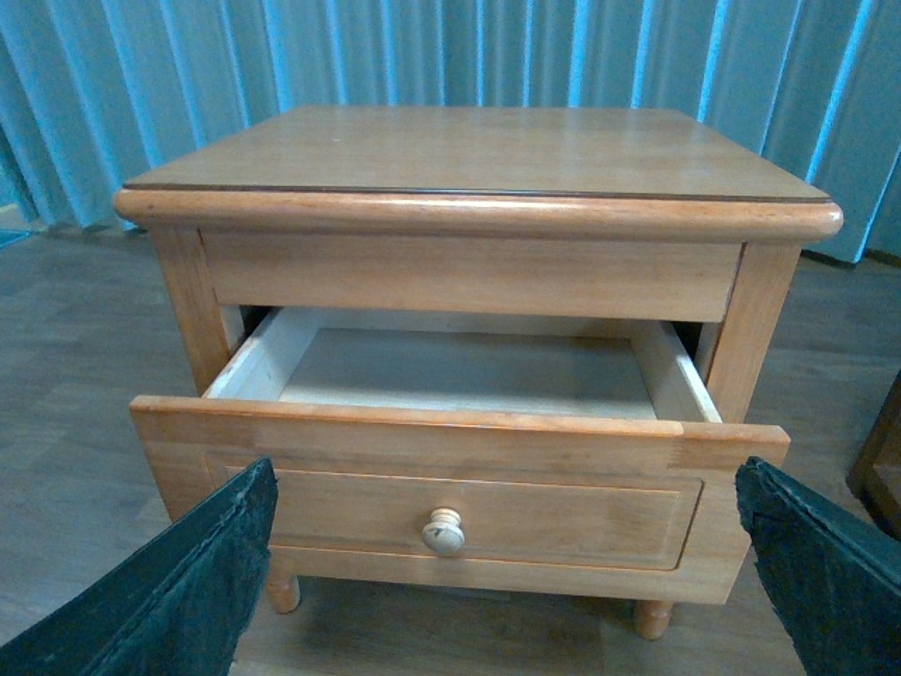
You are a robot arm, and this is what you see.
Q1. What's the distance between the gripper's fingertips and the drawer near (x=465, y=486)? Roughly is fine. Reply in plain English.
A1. That's about 9 inches.

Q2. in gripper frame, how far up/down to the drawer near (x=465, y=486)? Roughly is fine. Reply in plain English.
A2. Go 7 inches down.

